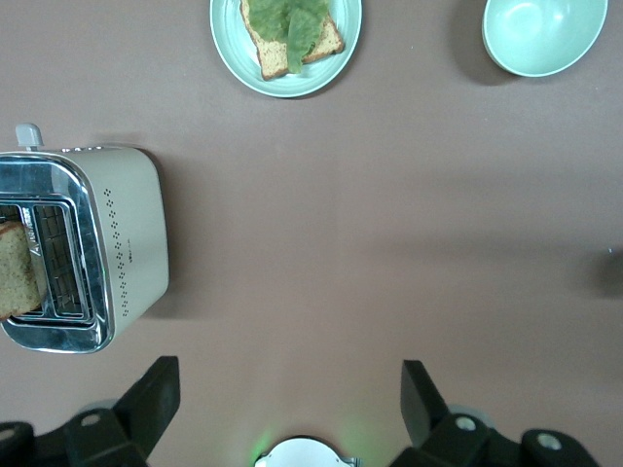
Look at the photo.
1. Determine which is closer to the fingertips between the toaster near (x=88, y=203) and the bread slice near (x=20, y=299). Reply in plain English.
Considering the toaster near (x=88, y=203) and the bread slice near (x=20, y=299), the one nearest the gripper tips turns out to be the toaster.
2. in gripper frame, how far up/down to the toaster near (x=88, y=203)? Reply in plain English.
The up/down move of the end effector in its own frame that lines it up with the toaster near (x=88, y=203) is 3.1 inches up.
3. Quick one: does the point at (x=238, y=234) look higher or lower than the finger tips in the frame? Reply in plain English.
In the frame, the point at (x=238, y=234) appears higher than the finger tips.
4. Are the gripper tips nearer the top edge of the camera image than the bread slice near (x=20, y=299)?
No.
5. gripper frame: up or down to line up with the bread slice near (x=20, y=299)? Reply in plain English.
For pointing at the bread slice near (x=20, y=299), the required vertical shift in gripper coordinates is down.
